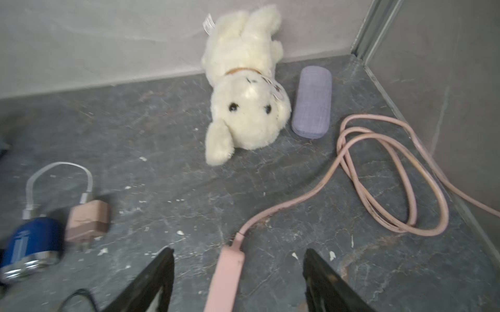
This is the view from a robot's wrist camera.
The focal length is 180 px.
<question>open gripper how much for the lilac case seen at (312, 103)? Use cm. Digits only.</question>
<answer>6.3</answer>
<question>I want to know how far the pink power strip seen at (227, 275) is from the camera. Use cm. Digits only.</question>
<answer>19.3</answer>
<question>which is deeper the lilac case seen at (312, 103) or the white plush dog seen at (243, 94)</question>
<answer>lilac case</answer>
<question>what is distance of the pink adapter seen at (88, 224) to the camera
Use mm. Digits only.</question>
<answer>246</answer>
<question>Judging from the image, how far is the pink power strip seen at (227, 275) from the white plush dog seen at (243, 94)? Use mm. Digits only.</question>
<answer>214</answer>
